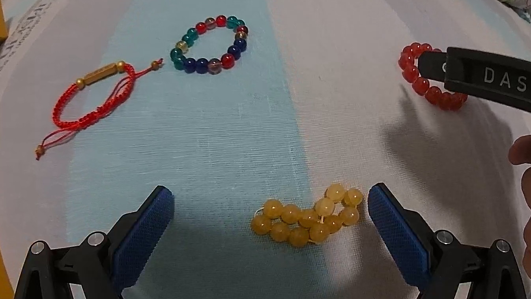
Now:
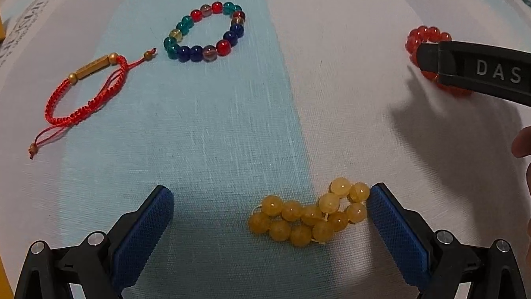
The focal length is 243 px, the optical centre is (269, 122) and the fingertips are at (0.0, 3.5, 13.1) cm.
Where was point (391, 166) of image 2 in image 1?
[382, 174]
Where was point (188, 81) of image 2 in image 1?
[193, 91]
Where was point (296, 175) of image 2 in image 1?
[295, 181]
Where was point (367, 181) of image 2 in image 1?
[360, 187]
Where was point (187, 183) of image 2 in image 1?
[192, 186]
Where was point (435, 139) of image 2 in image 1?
[424, 150]
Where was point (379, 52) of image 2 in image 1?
[373, 68]
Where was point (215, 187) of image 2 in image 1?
[219, 190]
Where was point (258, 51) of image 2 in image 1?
[260, 65]
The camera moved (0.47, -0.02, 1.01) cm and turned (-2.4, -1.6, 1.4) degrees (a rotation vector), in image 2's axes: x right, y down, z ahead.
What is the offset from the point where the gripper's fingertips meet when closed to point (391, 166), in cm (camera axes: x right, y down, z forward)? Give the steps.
In image 1: (382, 174)
Lens distortion: too large to triangulate
Depth ≈ 12.3 cm
Right of the camera ≈ 6.8 cm
Down from the camera ≈ 2.5 cm
Offset = (right, down, depth) − fingertips = (6.8, 2.5, 12.3) − (0.0, 3.5, 13.1) = (6.8, -1.0, -0.8) cm
Would the fingertips close on that exact spot? no
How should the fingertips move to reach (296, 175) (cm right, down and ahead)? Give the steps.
In image 1: (295, 181)
Lens distortion: small
With the camera's turn undone = (295, 181) rotated by (2.4, 1.6, -1.4) degrees = (303, 170)
Disparity in x = 303 − 296 = 7 px, too small to triangulate
Depth ≈ 11.9 cm
Right of the camera = (x − centre x) × depth ÷ focal length = (296 − 269) × 11.9 ÷ 243 = 1.3 cm
Down from the camera = (y − centre y) × depth ÷ focal length = (175 − 122) × 11.9 ÷ 243 = 2.6 cm
Offset = (right, down, depth) − fingertips = (1.3, 2.6, 11.9) − (0.0, 3.5, 13.1) = (1.3, -0.9, -1.2) cm
Would the fingertips close on that exact spot? maybe
